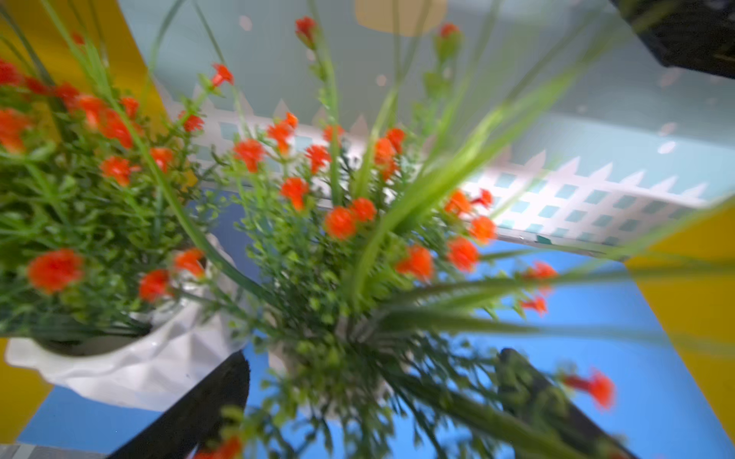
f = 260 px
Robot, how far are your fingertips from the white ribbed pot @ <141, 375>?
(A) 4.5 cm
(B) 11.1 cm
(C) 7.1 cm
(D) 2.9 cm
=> B
